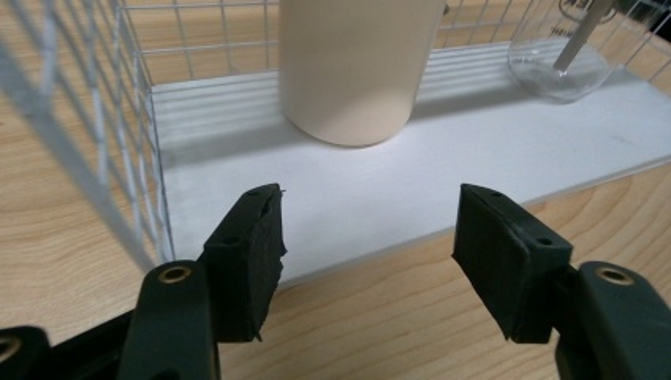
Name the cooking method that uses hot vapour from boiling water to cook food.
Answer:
steaming
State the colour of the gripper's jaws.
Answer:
The gripper's jaws are black.
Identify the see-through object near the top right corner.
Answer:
It is a clear cup with a stick or straw in it.
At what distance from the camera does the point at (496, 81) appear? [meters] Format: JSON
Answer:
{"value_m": 0.268}
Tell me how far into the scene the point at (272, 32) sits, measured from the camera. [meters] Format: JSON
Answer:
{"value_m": 0.289}
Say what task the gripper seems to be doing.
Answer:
reaching for a container on a rack
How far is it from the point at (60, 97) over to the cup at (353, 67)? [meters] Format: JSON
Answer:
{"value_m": 0.197}
